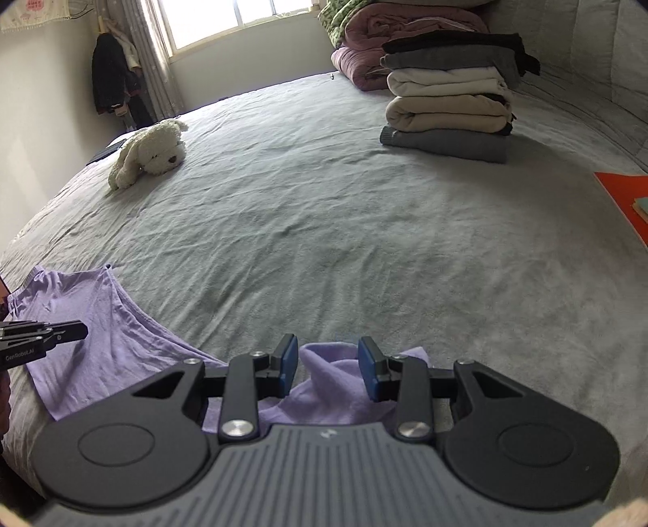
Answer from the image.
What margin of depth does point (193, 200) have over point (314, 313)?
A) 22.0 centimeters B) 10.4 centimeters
A
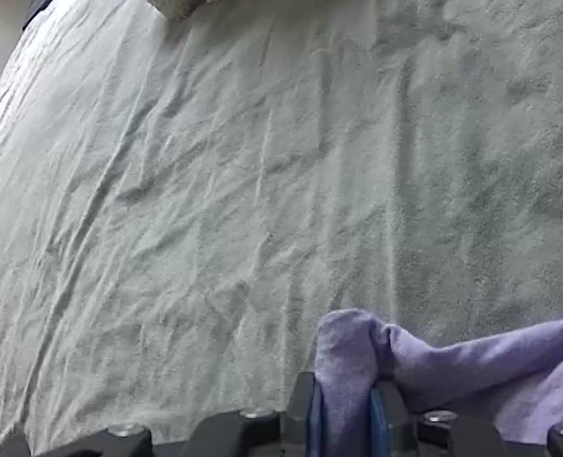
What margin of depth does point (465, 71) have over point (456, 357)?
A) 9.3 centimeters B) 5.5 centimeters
A
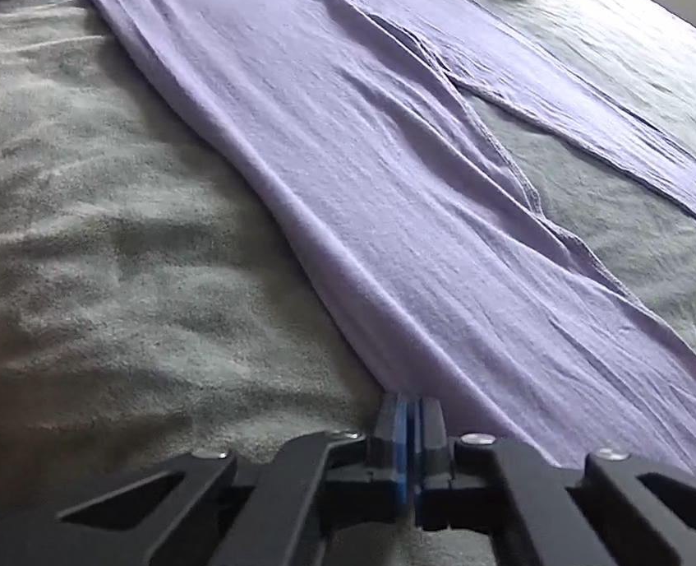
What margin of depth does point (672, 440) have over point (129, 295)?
3.2 centimeters
